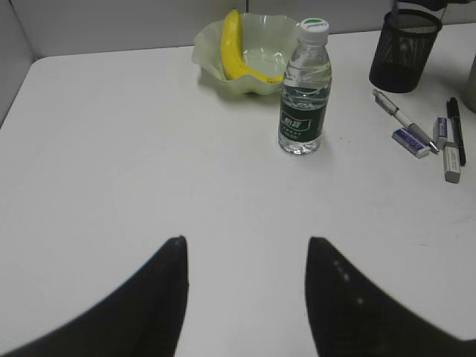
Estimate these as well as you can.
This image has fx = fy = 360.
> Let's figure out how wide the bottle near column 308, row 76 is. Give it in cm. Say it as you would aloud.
five centimetres
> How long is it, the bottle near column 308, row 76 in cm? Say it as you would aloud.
seventeen centimetres
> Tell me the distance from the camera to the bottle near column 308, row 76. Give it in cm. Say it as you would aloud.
forty-one centimetres
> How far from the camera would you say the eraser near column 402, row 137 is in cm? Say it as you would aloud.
fifty-one centimetres
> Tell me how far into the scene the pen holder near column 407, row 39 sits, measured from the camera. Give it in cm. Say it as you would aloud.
fifty-three centimetres
